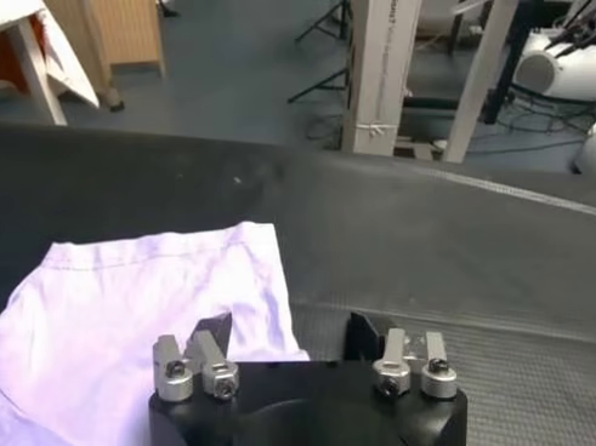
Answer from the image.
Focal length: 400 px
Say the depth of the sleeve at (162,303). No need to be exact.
Approximately 23cm.

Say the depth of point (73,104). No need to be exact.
Approximately 213cm.

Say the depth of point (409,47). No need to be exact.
Approximately 95cm.

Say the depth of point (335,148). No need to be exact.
Approximately 185cm.

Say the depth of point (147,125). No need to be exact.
Approximately 199cm.

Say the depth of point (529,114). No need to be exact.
Approximately 213cm.

